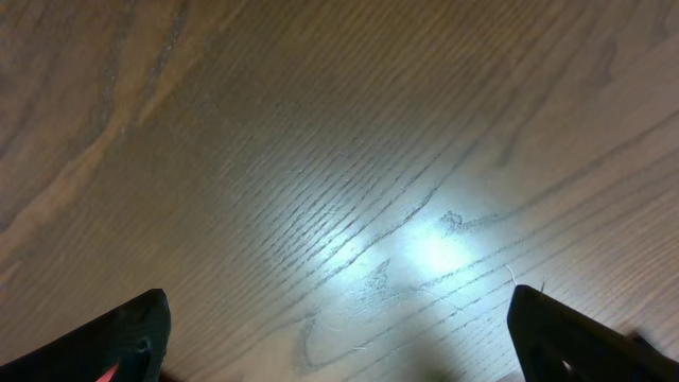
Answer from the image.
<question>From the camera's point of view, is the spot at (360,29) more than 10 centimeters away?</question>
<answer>Yep</answer>
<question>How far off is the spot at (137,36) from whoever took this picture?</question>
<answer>0.193 meters</answer>
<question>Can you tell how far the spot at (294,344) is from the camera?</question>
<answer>0.279 meters</answer>
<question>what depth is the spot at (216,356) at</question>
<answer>0.282 meters</answer>
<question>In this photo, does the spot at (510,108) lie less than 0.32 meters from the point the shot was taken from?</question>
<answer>Yep</answer>
